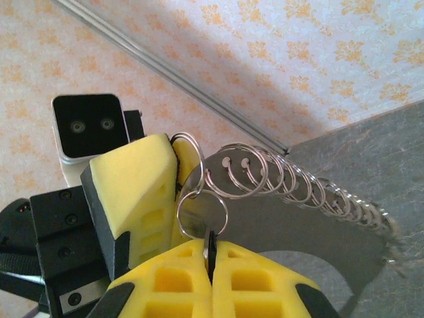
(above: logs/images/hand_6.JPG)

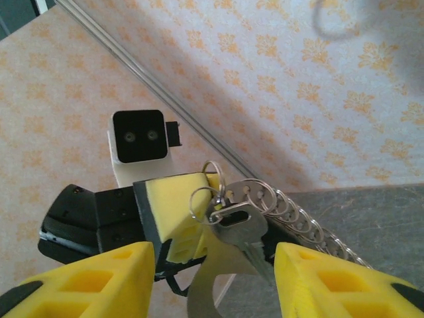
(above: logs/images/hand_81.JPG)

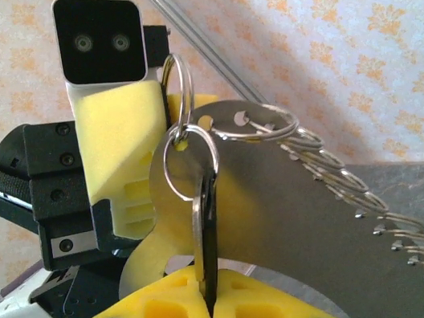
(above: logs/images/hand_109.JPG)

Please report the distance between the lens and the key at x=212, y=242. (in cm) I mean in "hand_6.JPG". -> Around 8.8 cm
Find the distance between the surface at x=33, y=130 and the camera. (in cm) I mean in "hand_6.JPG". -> Around 67.4 cm
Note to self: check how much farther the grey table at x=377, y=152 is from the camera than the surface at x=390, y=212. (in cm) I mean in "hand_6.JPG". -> Around 9.3 cm
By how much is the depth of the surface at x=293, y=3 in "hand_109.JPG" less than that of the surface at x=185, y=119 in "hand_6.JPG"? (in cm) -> 28.6 cm
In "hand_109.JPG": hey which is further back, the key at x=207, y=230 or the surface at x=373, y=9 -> The surface at x=373, y=9
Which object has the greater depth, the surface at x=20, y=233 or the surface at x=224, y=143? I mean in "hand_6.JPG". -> The surface at x=224, y=143
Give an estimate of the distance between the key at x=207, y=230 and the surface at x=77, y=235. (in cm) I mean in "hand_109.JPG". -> Around 9.4 cm
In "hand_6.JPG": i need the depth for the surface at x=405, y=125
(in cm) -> Around 47.3 cm
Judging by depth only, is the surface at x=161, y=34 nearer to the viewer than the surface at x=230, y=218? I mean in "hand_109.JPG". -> Nope
